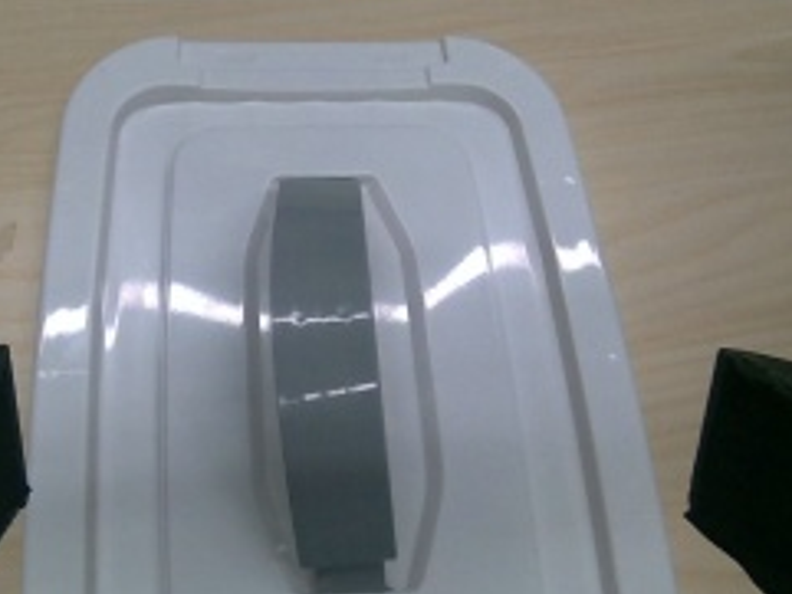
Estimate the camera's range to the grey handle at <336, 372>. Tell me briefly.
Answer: The camera sees the grey handle at <336, 372> at a depth of 16.8 centimeters.
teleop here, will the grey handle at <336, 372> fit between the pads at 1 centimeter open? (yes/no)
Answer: No
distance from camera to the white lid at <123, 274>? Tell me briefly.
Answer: Measured from the camera, the white lid at <123, 274> is 21.5 centimeters away.
